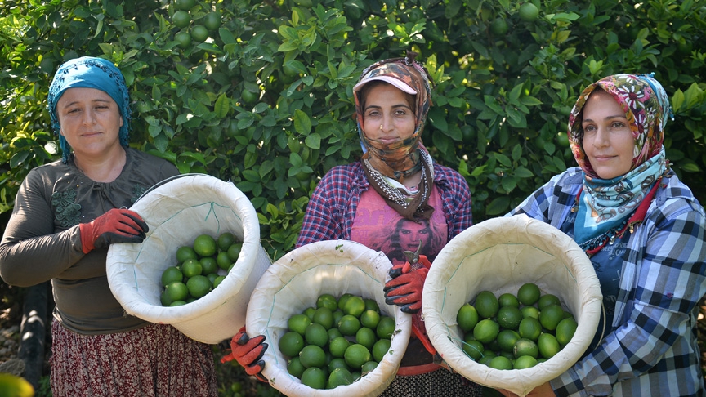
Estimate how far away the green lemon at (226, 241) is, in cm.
256.4
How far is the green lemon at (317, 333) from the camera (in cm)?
232.8
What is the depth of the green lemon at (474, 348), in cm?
220.5
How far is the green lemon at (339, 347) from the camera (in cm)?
229.1
